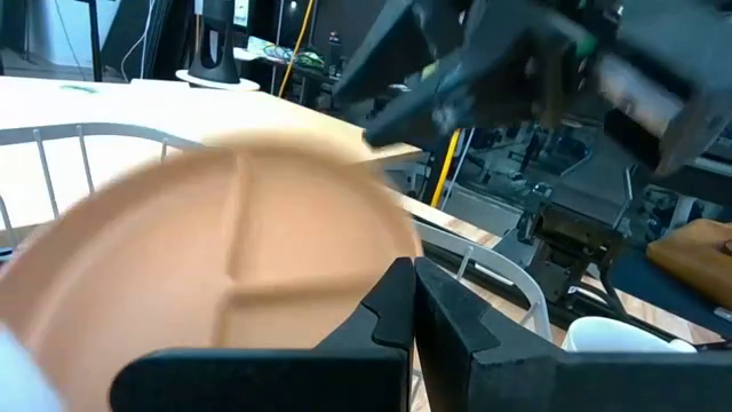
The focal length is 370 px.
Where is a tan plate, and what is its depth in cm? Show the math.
Location: (227, 252)
Edge pixels: (7, 322), (397, 206)
Apparent span = √((397 − 7)² + (322 − 206)²) = 407 px
Actual span ≈ 14.9 cm
Depth = focal length × actual span ÷ apparent span = 370 × 14.9 ÷ 407 = 13.5 cm
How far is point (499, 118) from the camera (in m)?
0.167
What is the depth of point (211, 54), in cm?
188.0
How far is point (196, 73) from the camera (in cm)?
182.7
